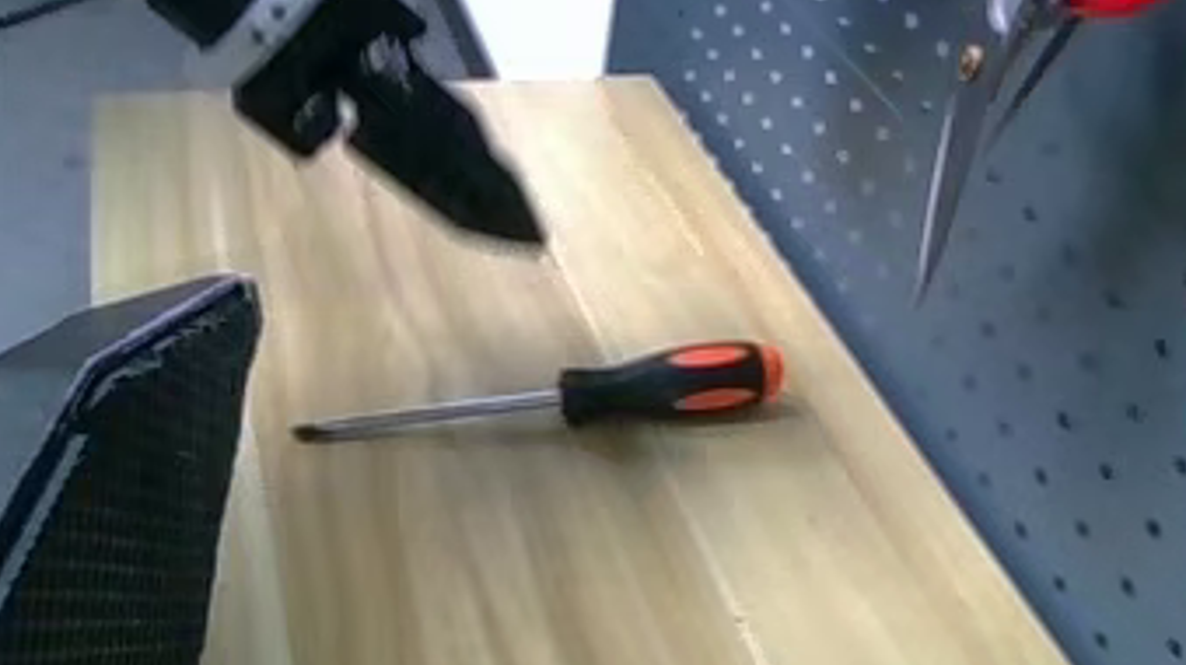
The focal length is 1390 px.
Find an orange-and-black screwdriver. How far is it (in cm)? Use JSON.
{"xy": [687, 383], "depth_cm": 51.3}
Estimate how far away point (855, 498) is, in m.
0.49
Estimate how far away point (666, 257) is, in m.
0.61
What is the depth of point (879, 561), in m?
0.47
